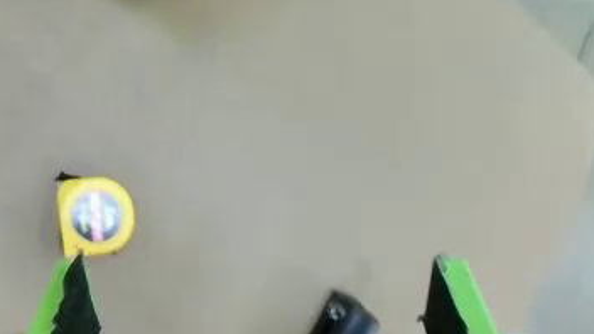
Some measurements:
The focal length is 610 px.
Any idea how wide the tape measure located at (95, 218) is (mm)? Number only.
59
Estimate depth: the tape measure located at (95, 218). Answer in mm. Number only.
447
